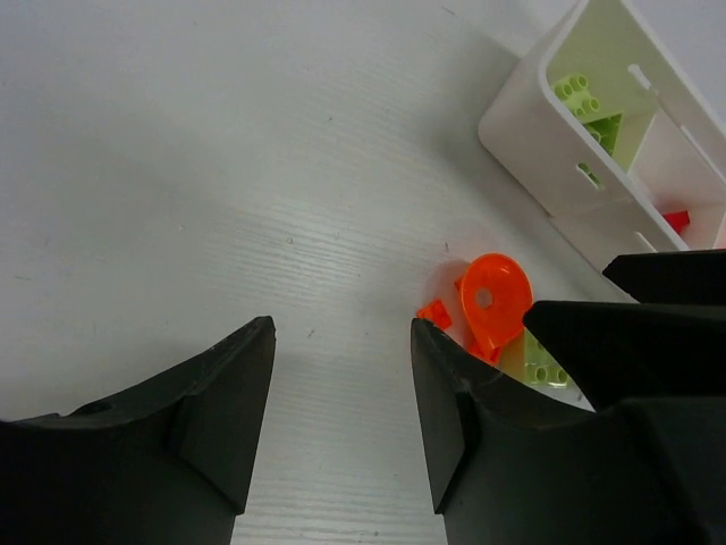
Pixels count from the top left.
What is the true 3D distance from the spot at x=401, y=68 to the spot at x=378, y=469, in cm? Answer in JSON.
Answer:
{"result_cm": 22}
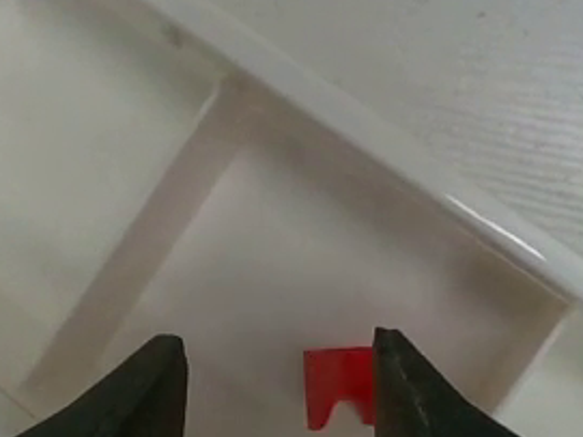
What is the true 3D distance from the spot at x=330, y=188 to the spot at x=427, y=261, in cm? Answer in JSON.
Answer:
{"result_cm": 3}
